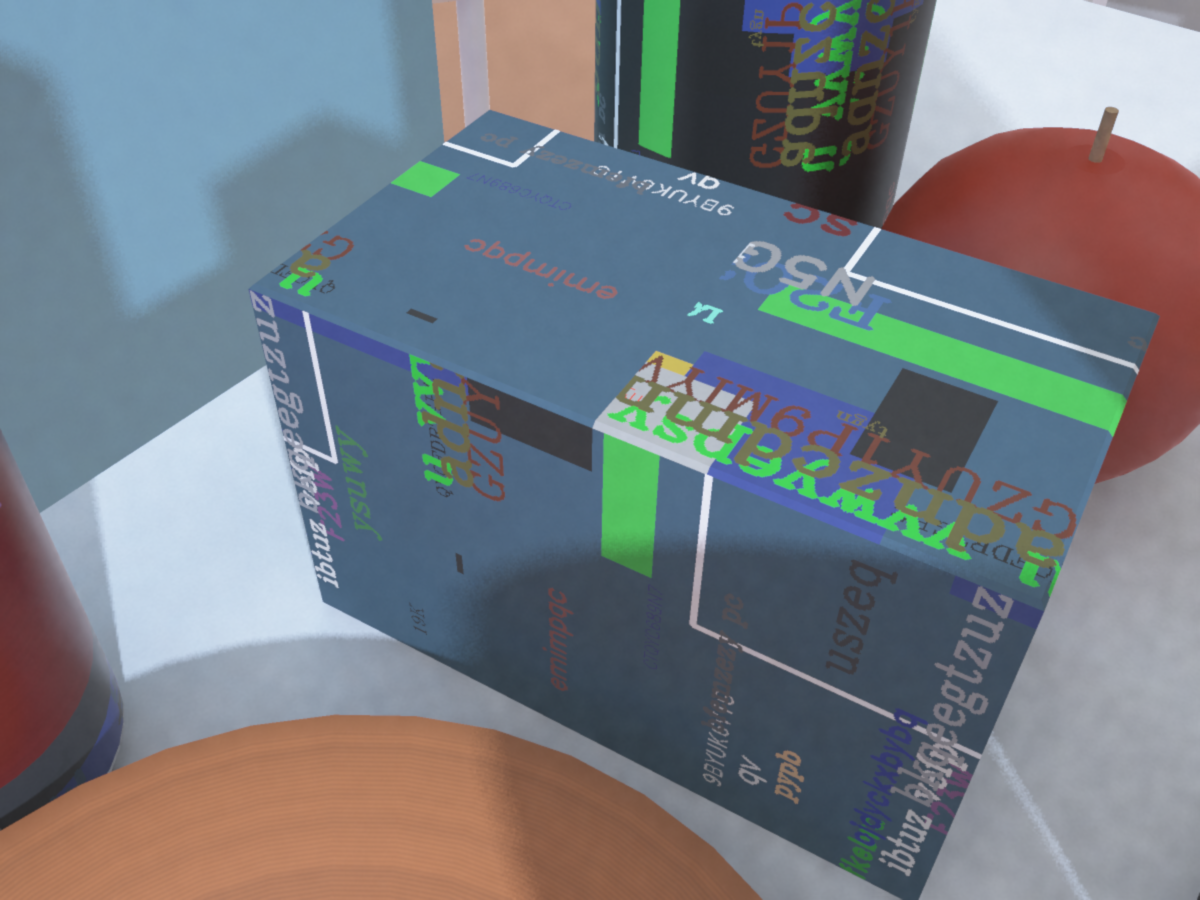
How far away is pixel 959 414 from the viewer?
0.528 feet

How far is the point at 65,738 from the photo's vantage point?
18.7 cm

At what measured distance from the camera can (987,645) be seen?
14.6 centimetres

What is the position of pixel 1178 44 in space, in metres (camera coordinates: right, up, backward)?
(0.205, 0.144, -0.419)

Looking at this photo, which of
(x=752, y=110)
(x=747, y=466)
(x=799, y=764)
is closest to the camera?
(x=747, y=466)

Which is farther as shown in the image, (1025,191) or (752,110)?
(752,110)

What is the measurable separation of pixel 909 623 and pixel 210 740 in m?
0.111

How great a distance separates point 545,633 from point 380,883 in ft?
0.152

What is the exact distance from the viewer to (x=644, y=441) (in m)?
0.156

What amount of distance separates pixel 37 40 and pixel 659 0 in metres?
0.373

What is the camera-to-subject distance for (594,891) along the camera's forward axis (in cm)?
17.8

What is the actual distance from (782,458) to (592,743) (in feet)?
0.267

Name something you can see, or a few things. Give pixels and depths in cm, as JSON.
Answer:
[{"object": "box", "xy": [697, 470], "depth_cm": 15.4}]

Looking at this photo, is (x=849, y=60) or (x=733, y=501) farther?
(x=849, y=60)

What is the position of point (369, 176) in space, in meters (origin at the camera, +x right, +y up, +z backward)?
(-0.136, 0.161, -0.697)

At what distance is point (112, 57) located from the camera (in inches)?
20.88

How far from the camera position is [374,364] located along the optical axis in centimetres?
17.6

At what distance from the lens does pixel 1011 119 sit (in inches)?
14.91
